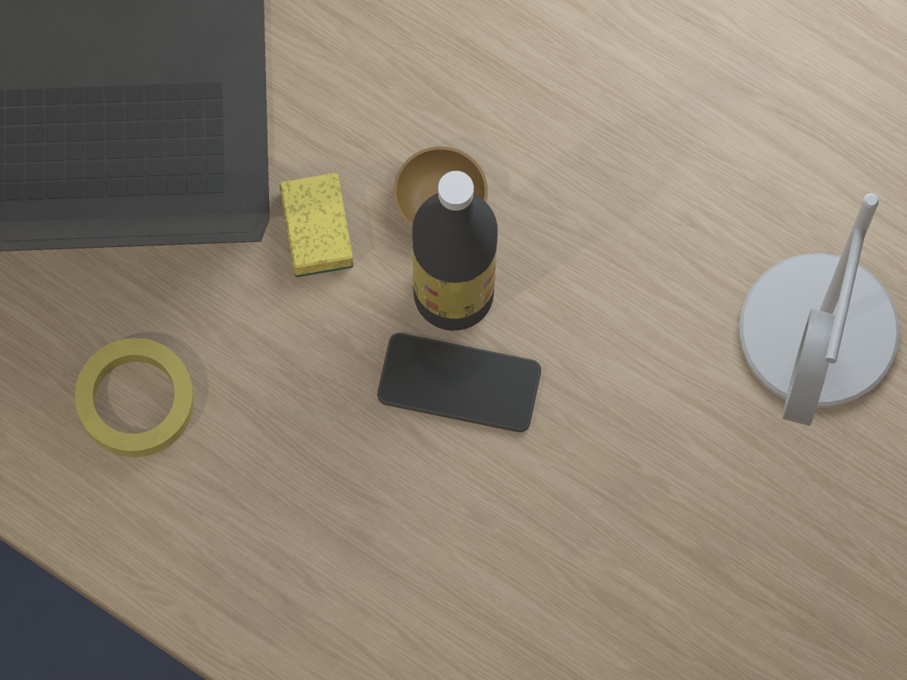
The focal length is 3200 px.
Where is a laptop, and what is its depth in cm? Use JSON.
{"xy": [132, 123], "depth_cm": 305.2}
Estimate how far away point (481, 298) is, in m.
2.94
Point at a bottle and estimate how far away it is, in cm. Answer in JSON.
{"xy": [454, 255], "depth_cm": 281.5}
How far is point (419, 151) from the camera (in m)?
3.03
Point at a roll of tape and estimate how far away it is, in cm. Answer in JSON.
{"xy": [809, 369], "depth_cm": 266.2}
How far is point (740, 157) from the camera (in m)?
3.06
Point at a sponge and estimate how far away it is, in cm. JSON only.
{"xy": [316, 224], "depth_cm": 300.4}
